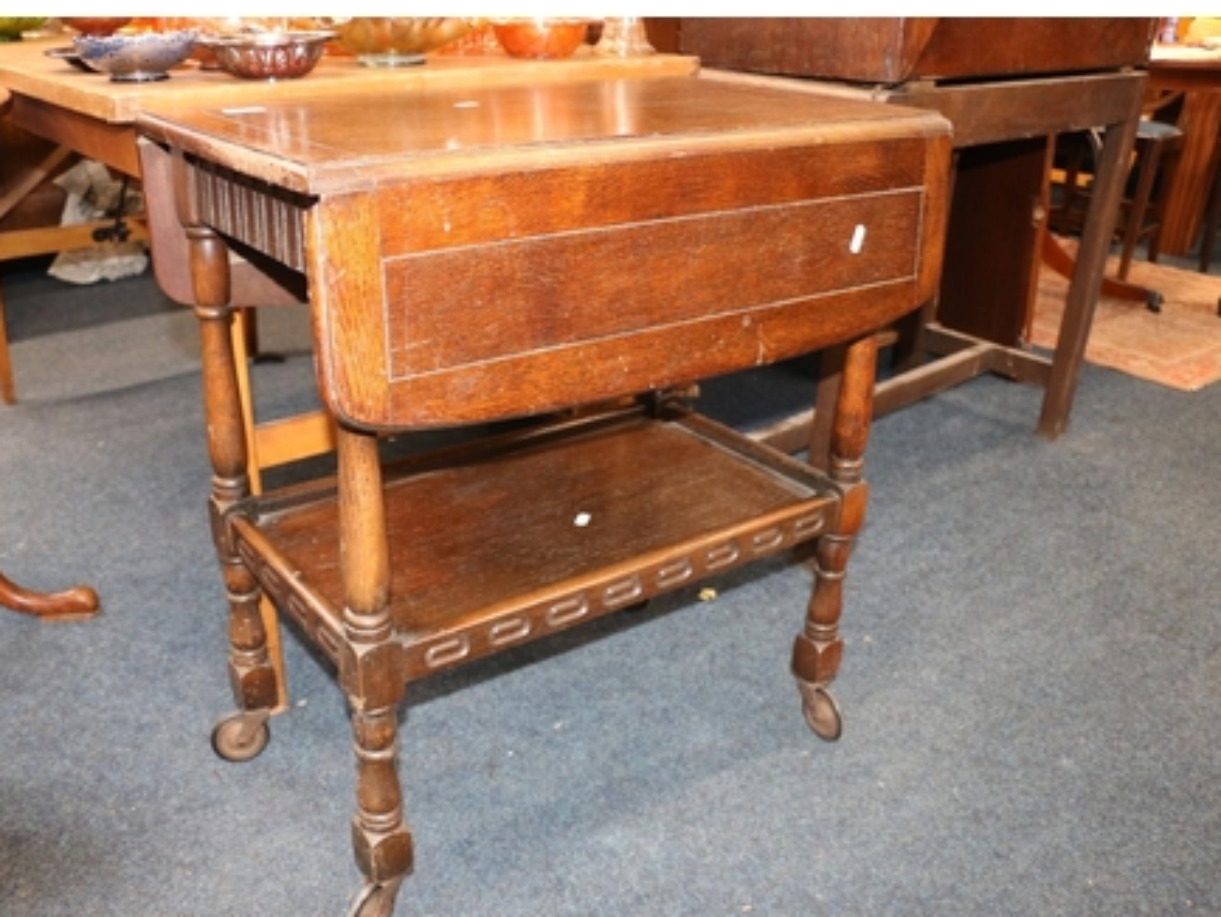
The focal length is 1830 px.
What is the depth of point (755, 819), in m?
2.215
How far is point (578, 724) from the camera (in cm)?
238.1
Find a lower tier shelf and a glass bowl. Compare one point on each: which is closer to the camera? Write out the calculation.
Lower tier shelf: pixel (541, 533), depth ≈ 217.8 cm
Glass bowl: pixel (400, 37), depth ≈ 250.9 cm
Depths: 217.8 < 250.9
Answer: lower tier shelf
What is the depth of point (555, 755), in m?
2.323
